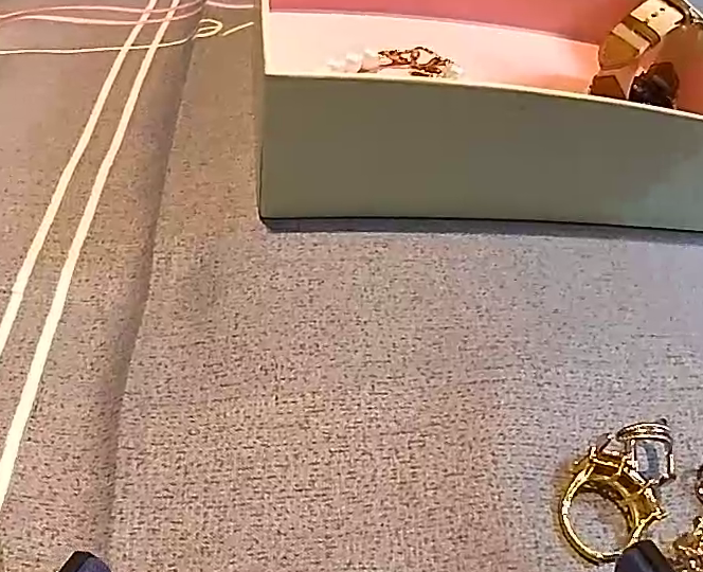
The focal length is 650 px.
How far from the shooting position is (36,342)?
6.31 inches

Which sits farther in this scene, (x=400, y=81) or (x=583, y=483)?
(x=400, y=81)

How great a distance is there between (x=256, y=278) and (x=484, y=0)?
8.06 inches

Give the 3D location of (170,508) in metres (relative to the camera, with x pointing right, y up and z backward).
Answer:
(-0.038, -0.046, -0.127)

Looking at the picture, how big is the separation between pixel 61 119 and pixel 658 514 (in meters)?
0.245

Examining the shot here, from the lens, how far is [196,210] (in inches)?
7.72

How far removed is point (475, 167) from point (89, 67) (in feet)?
0.606

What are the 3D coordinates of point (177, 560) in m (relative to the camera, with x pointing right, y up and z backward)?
(-0.036, -0.054, -0.119)

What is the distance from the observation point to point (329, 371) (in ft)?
0.509

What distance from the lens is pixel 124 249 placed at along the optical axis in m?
0.191

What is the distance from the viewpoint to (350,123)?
17.0cm

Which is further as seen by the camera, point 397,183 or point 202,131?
point 202,131

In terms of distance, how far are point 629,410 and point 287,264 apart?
0.328ft

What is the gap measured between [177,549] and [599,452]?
0.327 ft

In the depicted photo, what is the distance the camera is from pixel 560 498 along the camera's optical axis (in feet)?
0.448

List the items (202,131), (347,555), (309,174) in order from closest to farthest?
(347,555)
(309,174)
(202,131)

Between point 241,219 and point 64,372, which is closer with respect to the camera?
point 64,372

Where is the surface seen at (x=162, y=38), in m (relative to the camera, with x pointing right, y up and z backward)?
(-0.089, 0.119, -0.286)

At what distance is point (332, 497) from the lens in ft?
0.438

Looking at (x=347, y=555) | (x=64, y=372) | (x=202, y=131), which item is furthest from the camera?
(x=202, y=131)

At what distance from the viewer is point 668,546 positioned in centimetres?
13.0

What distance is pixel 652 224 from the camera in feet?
0.695

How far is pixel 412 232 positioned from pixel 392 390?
0.192 feet
